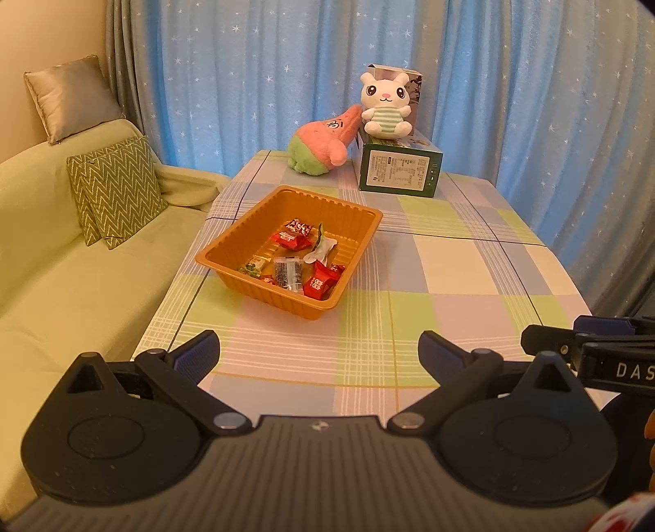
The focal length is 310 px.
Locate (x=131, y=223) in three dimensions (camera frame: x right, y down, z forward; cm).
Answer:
(-78.3, -14.5, 109.3)

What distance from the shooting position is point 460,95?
0.874m

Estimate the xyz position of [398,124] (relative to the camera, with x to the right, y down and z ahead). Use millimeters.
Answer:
(193, -327, 677)

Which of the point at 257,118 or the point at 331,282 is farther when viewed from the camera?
the point at 257,118

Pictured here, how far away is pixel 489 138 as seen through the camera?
865 mm

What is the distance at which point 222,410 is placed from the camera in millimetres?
62

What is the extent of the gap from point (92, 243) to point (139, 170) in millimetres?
377

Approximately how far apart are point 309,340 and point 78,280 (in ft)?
3.214

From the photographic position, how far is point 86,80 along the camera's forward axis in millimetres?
924

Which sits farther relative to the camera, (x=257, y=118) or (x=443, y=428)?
(x=257, y=118)

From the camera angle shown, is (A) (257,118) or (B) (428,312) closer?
(B) (428,312)

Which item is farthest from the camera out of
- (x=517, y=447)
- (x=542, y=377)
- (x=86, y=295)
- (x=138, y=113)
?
(x=138, y=113)

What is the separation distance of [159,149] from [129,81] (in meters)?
0.419

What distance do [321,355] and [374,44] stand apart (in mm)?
974

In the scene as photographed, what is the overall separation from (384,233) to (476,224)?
26.3cm

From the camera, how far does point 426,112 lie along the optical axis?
0.860 meters

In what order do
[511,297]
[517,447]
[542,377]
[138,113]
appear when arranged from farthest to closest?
[138,113], [511,297], [542,377], [517,447]

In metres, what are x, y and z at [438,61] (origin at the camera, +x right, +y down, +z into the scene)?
(0.367, -0.608, 0.743)

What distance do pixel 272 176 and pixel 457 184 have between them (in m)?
0.561

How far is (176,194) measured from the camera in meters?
1.285

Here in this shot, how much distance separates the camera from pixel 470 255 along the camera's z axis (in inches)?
22.65

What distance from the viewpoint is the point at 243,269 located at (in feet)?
1.573

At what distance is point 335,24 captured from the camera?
836 mm
